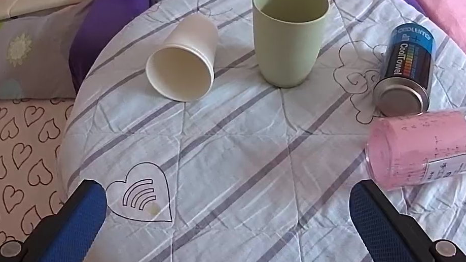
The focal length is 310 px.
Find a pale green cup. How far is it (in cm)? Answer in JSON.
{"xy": [290, 11], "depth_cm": 34.6}
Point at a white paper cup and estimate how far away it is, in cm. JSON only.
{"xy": [180, 66], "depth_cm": 33.5}
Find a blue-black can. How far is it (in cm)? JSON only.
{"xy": [403, 89], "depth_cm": 27.9}
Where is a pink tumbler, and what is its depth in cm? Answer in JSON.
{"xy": [420, 149], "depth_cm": 22.6}
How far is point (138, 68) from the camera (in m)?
0.392
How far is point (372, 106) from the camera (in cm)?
33.0
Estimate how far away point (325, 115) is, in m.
0.329
